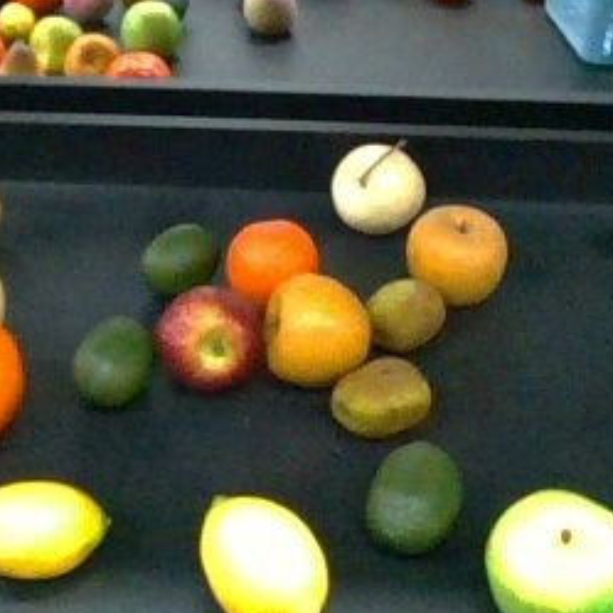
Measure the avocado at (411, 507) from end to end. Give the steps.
Physical span ≈ 7.3 cm
Opposite edges: (397, 551), (433, 444)
Span in the image = √((433 − 397)² + (551 − 444)²) = 113 px
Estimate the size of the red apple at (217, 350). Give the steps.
Physical span ≈ 7.8 cm
Opposite edges: (187, 291), (234, 384)
Span in the image = √((234 − 187)² + (384 − 291)²) = 104 px
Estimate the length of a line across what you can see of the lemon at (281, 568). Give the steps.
Physical span ≈ 7.2 cm
Opposite edges: (203, 568), (328, 568)
Span in the image = 328 − 203 = 125 px
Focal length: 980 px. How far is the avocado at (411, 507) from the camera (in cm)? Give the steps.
Distance from the camera = focal length × physical span / span in the image = 980 × 7.3 / 113 = 63.3 cm
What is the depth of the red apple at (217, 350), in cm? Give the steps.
Distance from the camera = focal length × physical span / span in the image = 980 × 7.8 / 104 = 73.5 cm
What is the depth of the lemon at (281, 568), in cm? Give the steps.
Distance from the camera = focal length × physical span / span in the image = 980 × 7.2 / 125 = 56.4 cm
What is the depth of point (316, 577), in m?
0.550
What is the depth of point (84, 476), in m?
0.675
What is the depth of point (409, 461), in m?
0.623
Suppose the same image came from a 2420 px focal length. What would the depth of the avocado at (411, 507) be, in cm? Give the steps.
Distance from the camera = focal length × physical span / span in the image = 2420 × 7.3 / 113 = 156.3 cm
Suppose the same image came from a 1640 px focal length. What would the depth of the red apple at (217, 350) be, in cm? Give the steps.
Distance from the camera = focal length × physical span / span in the image = 1640 × 7.8 / 104 = 123.0 cm
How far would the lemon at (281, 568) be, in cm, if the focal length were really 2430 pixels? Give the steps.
Distance from the camera = focal length × physical span / span in the image = 2430 × 7.2 / 125 = 140.0 cm
